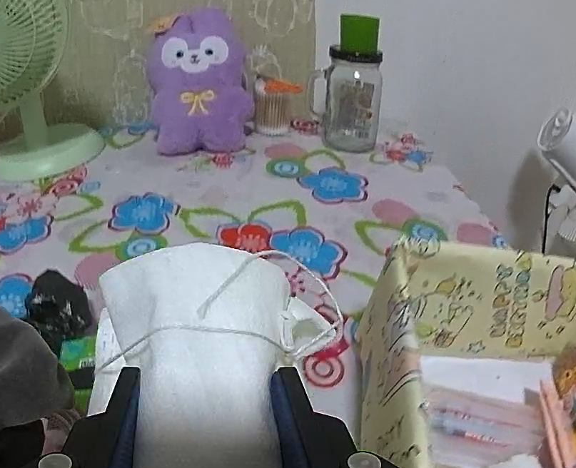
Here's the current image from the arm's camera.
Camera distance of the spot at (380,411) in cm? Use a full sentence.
The z-distance from the camera to the spot at (380,411) is 19.9cm.
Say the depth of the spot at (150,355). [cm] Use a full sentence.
The range from the camera to the spot at (150,355) is 10.7cm.
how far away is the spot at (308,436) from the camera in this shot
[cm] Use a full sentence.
Measured from the camera, the spot at (308,436) is 8.7cm away.
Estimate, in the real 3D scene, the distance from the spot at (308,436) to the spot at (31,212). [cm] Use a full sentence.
The spot at (308,436) and the spot at (31,212) are 48.1cm apart.
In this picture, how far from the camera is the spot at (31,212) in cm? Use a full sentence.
Judging by eye, the spot at (31,212) is 45.3cm from the camera.
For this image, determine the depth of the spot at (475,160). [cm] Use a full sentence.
The camera is separated from the spot at (475,160) by 81.5cm.
